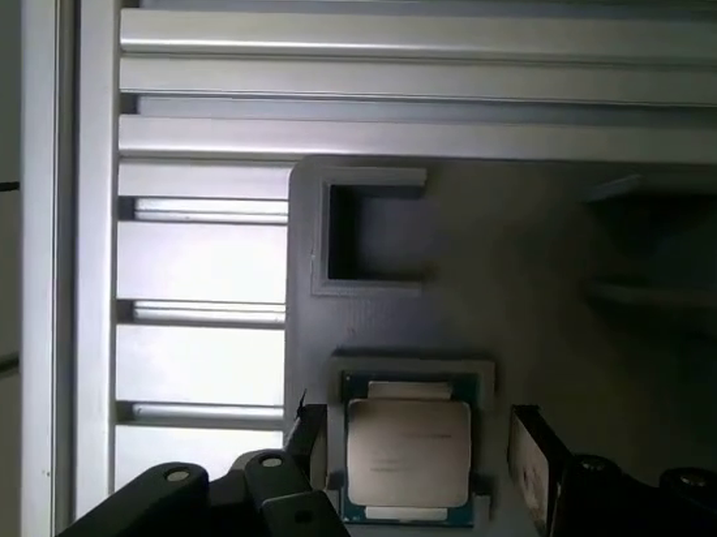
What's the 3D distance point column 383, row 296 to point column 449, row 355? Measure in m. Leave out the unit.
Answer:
0.032
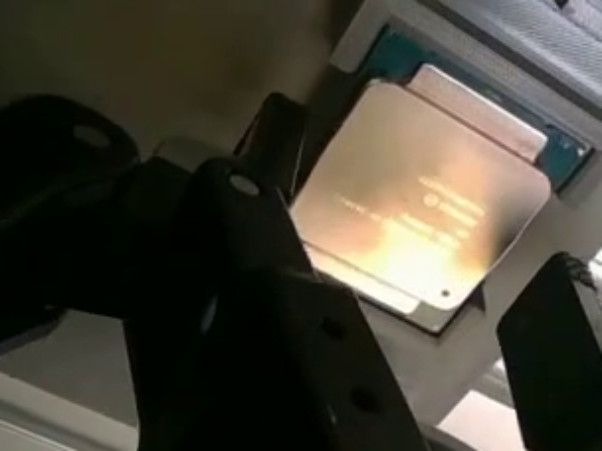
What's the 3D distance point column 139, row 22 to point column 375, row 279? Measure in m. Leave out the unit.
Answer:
0.068
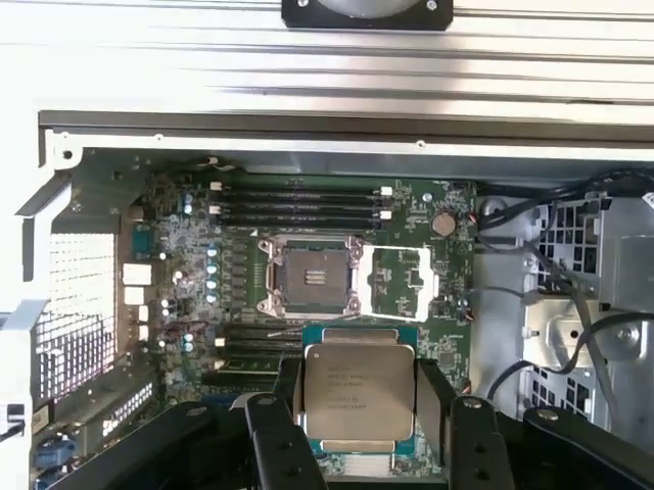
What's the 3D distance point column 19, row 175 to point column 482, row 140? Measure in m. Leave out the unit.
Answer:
0.247
